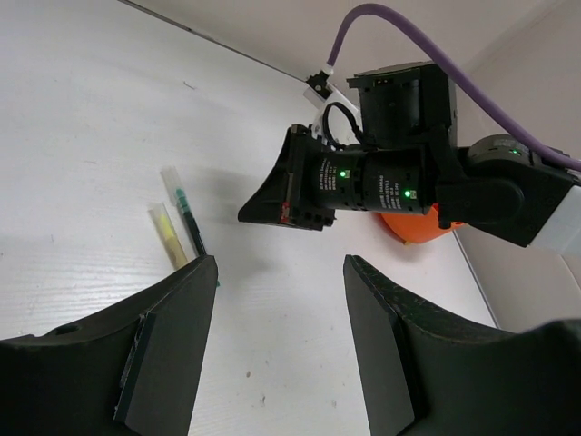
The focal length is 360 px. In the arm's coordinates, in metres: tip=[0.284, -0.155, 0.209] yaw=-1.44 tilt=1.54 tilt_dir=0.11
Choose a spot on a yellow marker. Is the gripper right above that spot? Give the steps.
Yellow marker: at (158, 213)
Spot straight below the gripper: (137, 368)
Error right in the image ≈ -0.018 m (as if seen from straight overhead; perspective puts the point's pixel right of the landing spot)
Error up in the image ≈ 0.149 m
Image right, in the arm's axes = (cos(yaw), sin(yaw)) = (cos(-1.44), sin(-1.44)) = (0.130, -0.991)
Image up, in the arm's axes = (-sin(yaw), cos(yaw)) = (0.991, 0.130)
Move = error right * image right + error up * image up = -0.018 * (0.130, -0.991) + 0.149 * (0.991, 0.130) = (0.145, 0.037) m
New position = tip + move = (0.284, -0.155) + (0.145, 0.037) = (0.429, -0.118) m
Distance to move = sqrt(0.145^2 + 0.037^2) = 0.150 m
Lined up (within 0.02 m)? 0.150 >= 0.02, so no
